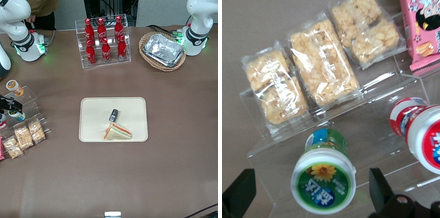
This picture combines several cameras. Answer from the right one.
Q1. which direction should the robot hand go, and how much, to face the lid at x=311, y=190 straight on
Report lengths in meters.
A1. 0.002 left; 0.020 down

